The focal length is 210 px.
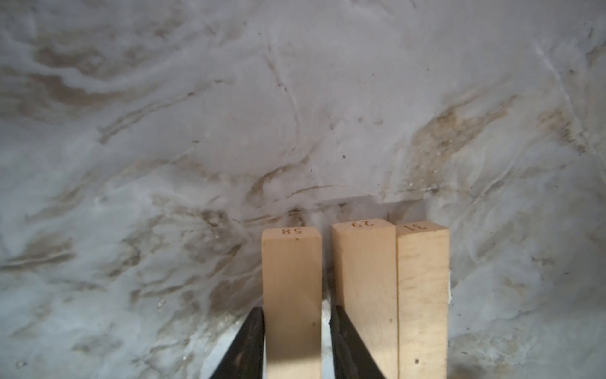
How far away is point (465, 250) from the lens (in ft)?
0.37

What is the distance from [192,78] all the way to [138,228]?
0.208ft

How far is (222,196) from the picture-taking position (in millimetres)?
95

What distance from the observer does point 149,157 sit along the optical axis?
0.09 metres

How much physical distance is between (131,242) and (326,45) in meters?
0.12

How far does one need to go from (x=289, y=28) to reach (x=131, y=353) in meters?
0.15

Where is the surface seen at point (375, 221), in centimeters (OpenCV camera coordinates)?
(3.5, 1.0, 9.8)

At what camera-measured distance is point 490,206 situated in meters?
0.11

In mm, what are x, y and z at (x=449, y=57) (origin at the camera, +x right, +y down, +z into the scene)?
(68, -60, 98)

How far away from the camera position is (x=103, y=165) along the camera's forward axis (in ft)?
0.29

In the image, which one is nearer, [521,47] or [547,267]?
[521,47]

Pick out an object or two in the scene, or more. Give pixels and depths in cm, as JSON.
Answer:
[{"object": "outer tan block", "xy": [291, 279], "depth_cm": 8.6}]

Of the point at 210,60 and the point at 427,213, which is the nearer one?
the point at 210,60

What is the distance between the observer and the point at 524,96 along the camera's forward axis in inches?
4.12

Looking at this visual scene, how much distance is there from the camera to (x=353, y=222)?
3.89 inches

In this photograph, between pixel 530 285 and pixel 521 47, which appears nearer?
pixel 521 47

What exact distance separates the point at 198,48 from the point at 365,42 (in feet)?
0.23

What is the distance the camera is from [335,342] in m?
0.09
